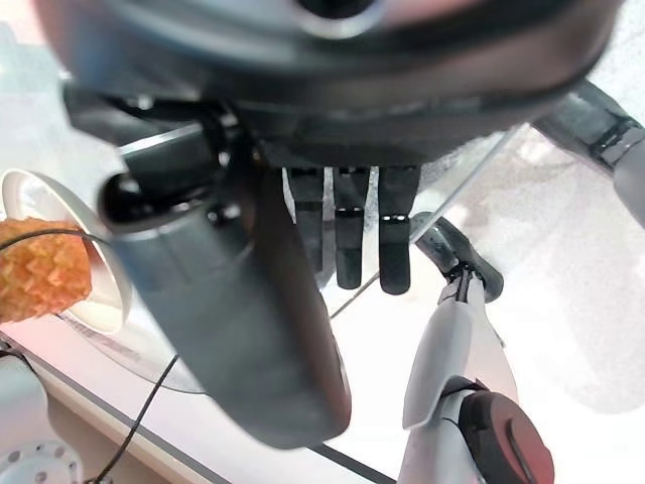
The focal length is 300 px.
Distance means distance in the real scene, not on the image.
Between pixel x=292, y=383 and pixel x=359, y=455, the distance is 39.3 in.
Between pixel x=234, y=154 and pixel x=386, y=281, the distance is 4.8 in.
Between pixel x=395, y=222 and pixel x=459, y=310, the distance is 11.2 in.
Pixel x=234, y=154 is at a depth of 2.1 in.
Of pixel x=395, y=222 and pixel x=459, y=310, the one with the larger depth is pixel x=459, y=310.
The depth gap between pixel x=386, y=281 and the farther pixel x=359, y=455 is 28.4 in.
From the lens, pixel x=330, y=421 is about 2.9 in away.
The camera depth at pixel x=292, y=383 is 2.5 in.
